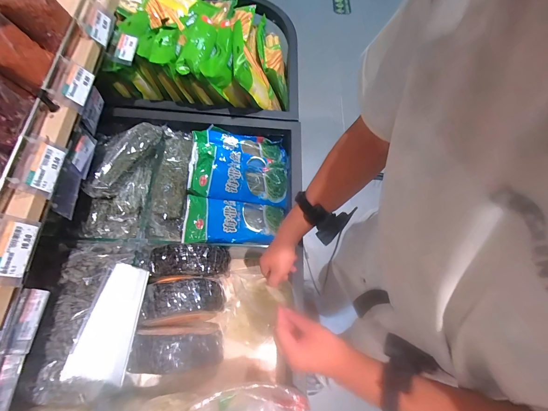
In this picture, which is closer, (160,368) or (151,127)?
(160,368)

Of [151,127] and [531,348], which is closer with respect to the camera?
[531,348]

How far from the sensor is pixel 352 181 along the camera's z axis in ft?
1.533

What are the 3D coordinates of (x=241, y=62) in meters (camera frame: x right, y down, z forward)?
(-0.086, -0.372, 0.726)

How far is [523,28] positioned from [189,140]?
29.86 inches

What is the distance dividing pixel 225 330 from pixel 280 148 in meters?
0.546

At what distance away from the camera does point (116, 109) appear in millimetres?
797

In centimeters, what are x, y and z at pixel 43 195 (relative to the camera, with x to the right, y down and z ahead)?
(-39.2, -1.7, 47.3)

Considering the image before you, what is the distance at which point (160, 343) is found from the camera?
55.4cm

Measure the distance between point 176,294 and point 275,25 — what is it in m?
1.040

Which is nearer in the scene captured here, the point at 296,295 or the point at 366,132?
the point at 366,132

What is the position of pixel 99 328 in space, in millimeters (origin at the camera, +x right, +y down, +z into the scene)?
(-367, 257, 583)

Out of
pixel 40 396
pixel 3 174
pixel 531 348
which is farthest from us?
pixel 40 396

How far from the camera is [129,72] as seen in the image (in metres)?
0.739

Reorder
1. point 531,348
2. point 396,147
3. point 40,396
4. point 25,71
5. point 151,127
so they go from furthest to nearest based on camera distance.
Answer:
point 151,127
point 40,396
point 25,71
point 396,147
point 531,348

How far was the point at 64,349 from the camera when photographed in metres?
0.571

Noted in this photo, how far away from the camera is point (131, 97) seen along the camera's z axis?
0.824 meters

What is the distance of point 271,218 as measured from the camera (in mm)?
753

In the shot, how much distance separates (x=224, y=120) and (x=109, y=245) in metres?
0.452

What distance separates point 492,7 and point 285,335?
0.449m

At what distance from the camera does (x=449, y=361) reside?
0.322 metres

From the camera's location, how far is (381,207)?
394 millimetres

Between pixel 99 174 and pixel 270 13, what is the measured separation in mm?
896
